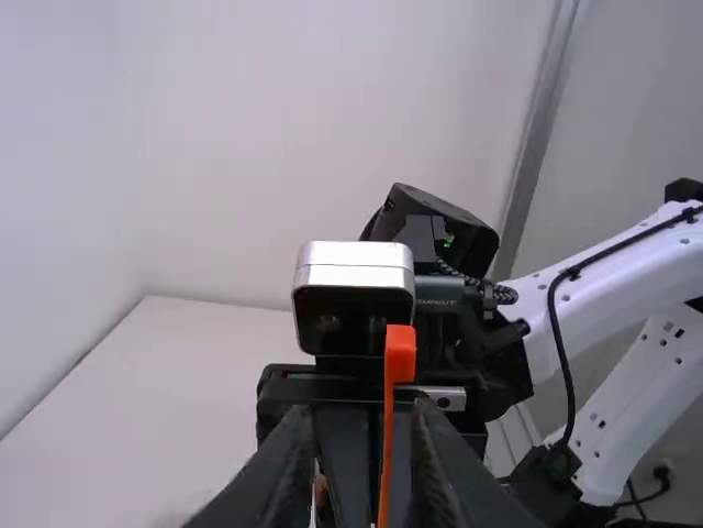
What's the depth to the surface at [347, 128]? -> ~82.7 cm.
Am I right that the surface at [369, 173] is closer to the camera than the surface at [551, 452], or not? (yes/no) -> No.
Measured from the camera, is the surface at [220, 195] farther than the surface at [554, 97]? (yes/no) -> Yes.
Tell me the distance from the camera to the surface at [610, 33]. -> ~71.9 cm.
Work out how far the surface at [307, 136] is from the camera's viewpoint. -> ~83.6 cm.
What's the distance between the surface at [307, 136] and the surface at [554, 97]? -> ~46.0 cm.
